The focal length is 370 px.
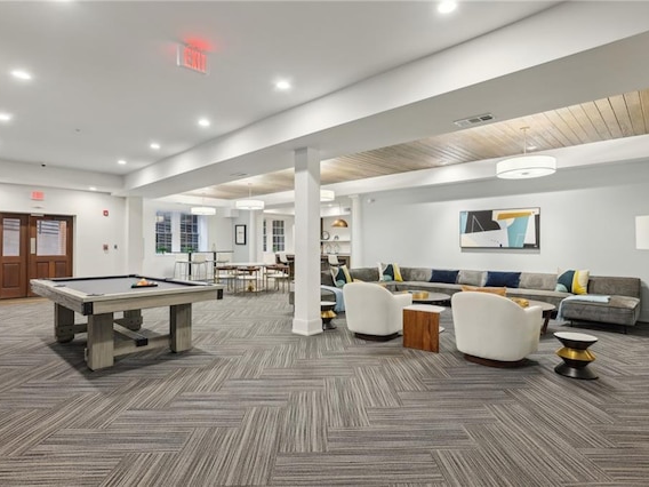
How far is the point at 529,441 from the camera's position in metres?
2.51

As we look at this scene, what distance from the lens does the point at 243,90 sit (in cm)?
443

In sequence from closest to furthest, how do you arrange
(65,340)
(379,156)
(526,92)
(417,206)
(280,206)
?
(526,92) < (65,340) < (379,156) < (417,206) < (280,206)

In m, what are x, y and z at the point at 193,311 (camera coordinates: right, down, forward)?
(-2.50, 1.30, 7.10)

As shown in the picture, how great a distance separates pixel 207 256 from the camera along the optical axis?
46.3ft

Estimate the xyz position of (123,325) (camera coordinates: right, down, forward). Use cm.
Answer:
(-293, 119, 543)

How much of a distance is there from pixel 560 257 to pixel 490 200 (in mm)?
1819

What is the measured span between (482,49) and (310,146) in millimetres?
2597

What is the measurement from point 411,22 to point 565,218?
19.2ft

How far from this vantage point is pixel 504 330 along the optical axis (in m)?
3.86

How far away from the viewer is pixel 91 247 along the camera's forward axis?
31.3 ft

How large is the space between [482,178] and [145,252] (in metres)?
10.6

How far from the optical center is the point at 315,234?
5437mm

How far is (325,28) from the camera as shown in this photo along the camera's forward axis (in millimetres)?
3166

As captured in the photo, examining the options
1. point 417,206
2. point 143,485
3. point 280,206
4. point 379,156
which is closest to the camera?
point 143,485

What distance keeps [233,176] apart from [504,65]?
548cm

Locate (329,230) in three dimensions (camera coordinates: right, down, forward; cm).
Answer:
(21, -55, 1571)

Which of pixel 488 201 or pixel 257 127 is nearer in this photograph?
pixel 257 127

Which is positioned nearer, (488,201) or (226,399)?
(226,399)

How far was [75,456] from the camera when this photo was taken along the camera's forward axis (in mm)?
2315

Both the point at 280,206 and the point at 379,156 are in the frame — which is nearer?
the point at 379,156

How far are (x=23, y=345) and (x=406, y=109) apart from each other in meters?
5.51

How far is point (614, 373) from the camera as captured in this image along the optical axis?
12.6ft
